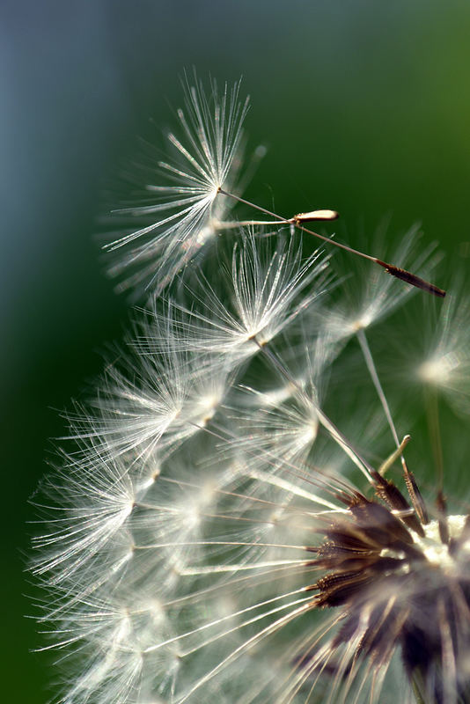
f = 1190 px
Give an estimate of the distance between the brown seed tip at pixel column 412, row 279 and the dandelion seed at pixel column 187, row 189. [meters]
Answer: 0.016 m
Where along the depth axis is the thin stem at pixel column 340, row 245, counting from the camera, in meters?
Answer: 0.052 m
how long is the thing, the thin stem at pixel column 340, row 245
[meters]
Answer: 0.011 m
